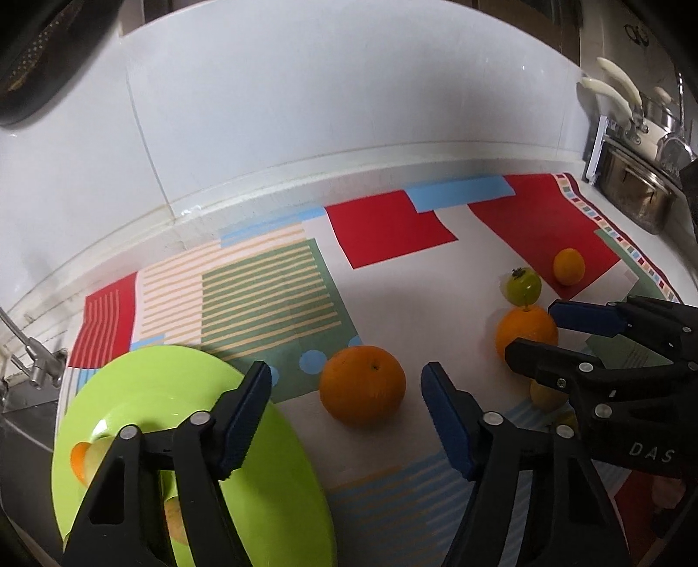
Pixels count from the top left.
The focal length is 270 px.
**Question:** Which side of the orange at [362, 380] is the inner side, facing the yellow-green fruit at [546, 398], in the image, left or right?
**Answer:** Right

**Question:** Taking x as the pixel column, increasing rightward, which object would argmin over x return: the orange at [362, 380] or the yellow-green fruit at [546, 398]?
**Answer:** The orange

